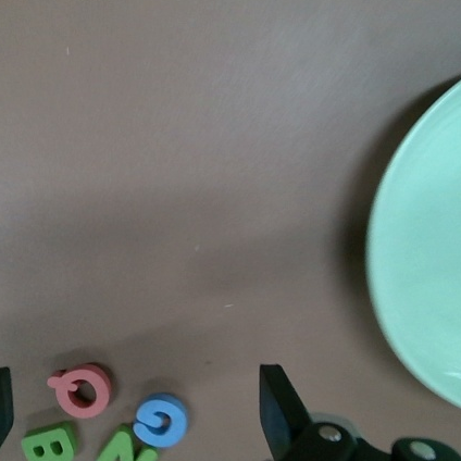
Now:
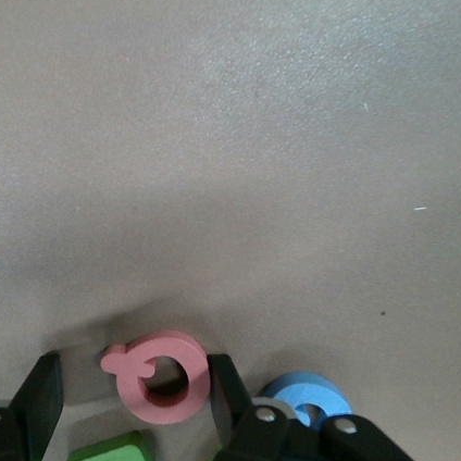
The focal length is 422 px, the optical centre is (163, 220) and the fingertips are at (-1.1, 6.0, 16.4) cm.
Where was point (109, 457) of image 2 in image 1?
[48, 434]
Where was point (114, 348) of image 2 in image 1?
[55, 373]
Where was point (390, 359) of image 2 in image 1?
[212, 391]
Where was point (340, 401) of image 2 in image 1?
[180, 413]
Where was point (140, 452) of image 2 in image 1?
[66, 433]
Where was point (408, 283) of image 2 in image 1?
[221, 347]
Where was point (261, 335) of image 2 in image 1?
[141, 367]
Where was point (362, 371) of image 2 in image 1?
[197, 396]
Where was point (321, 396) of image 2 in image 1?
[170, 409]
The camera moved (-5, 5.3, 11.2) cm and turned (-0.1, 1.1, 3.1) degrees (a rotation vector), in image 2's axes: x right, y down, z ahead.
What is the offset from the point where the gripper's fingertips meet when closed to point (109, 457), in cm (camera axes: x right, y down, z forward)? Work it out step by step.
Match in image 1: (48, 434)
Lens distortion: small
Corrected for the turn = (48, 434) rotated by (0.1, -1.1, -3.1) degrees = (51, 440)
Parallax in x = 51 - 109 = -58 px
Pixels from centre = 51 - 163 = -112 px
Depth = (focal length * move right - pixels from centre * move ahead) / parallax = (422 * (-5) - (-112) * 11.2) / (-58) = (-2110 - (-1254.4)) / (-58) = -855.6 / (-58) = 14.8 cm
Right of the camera = (x - centre x) * depth / focal length = (109 - 163) * 14.8 / 422 = -1.9 cm
Down from the camera = (y - centre y) * depth / focal length = (457 - 220) * 14.8 / 422 = 8.3 cm
From the fingertips = (right, down, depth) - fingertips = (-1.9, 8.3, 14.8) - (-1.1, 6.0, 16.4) = (-0.8, 2.3, -1.6) cm
Between the fingers? no
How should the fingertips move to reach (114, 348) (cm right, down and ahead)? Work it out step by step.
Match in image 1: (55, 373)
Lens distortion: small
Corrected for the turn = (55, 373) rotated by (0.1, -1.1, -3.1) degrees = (55, 379)
Parallax in x = 55 - 114 = -59 px
Pixels from centre = 55 - 163 = -108 px
Depth = (focal length * move right - pixels from centre * move ahead) / parallax = (422 * (-5) - (-108) * 11.2) / (-59) = (-2110 - (-1209.6)) / (-59) = -900.4 / (-59) = 15.3 cm
Right of the camera = (x - centre x) * depth / focal length = (114 - 163) * 15.3 / 422 = -1.8 cm
Down from the camera = (y - centre y) * depth / focal length = (348 - 220) * 15.3 / 422 = 4.6 cm
From the fingertips = (right, down, depth) - fingertips = (-1.8, 4.6, 15.3) - (-1.1, 6.0, 16.4) = (-0.7, -1.4, -1.1) cm
Between the fingers? maybe
